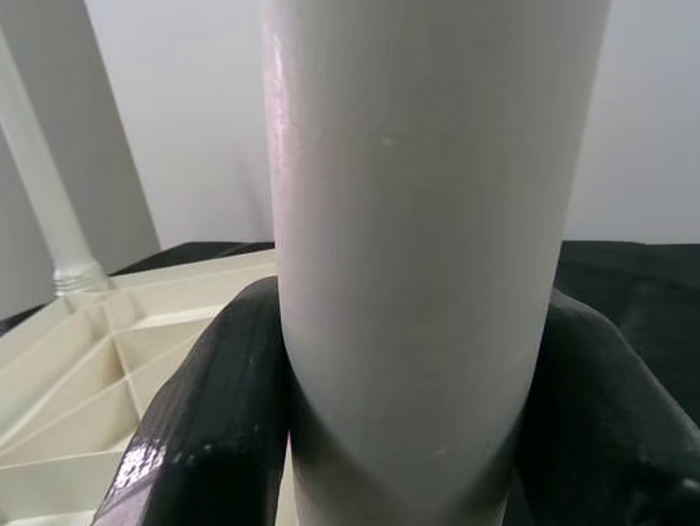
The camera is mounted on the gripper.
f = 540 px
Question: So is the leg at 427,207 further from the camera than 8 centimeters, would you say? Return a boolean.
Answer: False

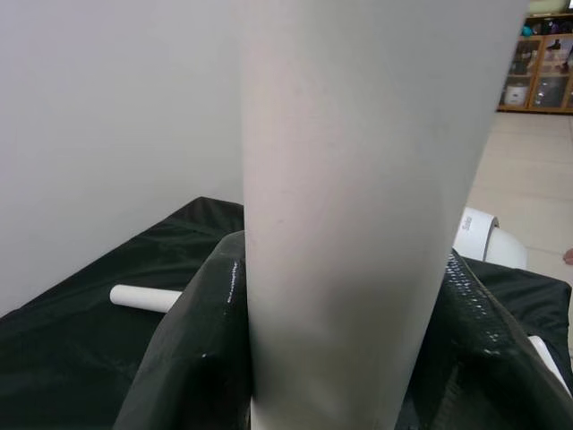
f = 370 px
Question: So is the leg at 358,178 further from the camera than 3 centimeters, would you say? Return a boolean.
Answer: True

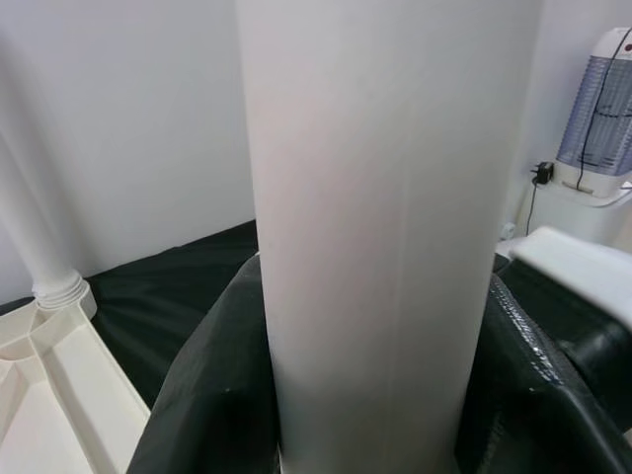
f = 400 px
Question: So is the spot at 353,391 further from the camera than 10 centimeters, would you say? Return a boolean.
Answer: False

